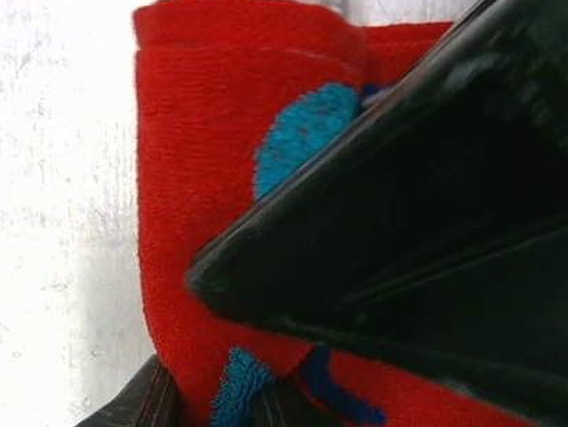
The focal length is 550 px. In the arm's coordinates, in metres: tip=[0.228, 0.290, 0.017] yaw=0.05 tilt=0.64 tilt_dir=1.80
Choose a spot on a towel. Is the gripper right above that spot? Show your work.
Towel: at (250, 82)
Where the gripper would land: (204, 361)
Gap right in the picture ≈ 0.012 m
Gap up in the picture ≈ 0.067 m
Picture right, in the arm's axes = (cos(yaw), sin(yaw)) = (cos(0.05), sin(0.05)) = (0.999, 0.050)
Picture up, in the arm's axes = (-sin(yaw), cos(yaw)) = (-0.050, 0.999)
Move = gap right × picture right + gap up × picture up = 0.012 × (0.999, 0.050) + 0.067 × (-0.050, 0.999) = (0.009, 0.068) m
New position = tip + move = (0.228, 0.290) + (0.009, 0.068) = (0.237, 0.358) m
Distance to move = √(0.009² + 0.068²) = 0.069 m
Lined up (within 0.02 m)? 0.069 ≥ 0.02, so no
